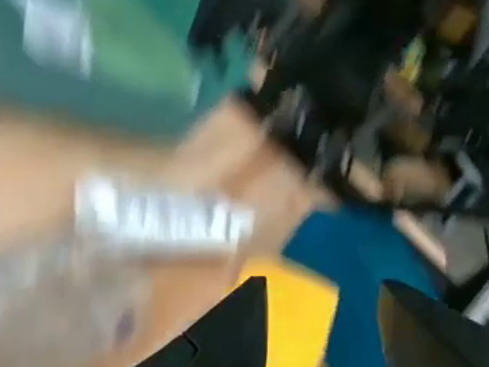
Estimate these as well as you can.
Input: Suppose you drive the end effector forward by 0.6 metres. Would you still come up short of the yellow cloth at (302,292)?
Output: no
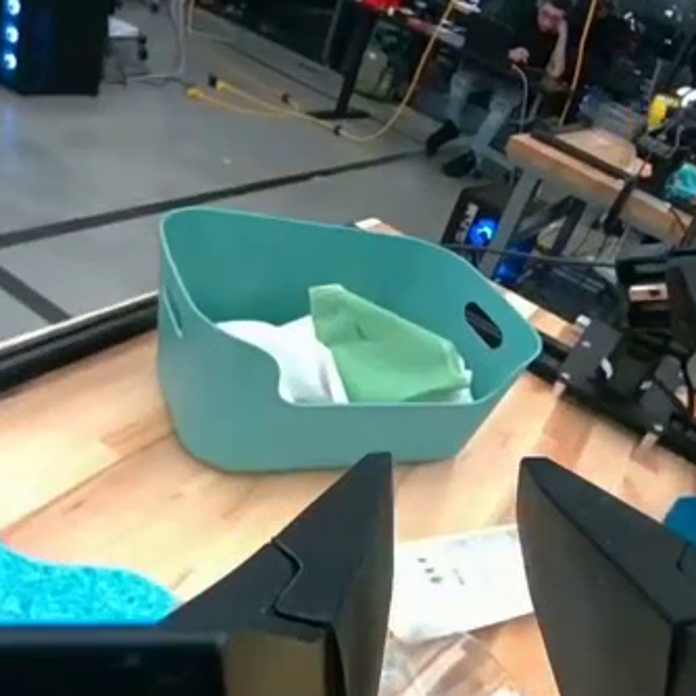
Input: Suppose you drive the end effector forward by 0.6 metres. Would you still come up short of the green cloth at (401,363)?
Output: no
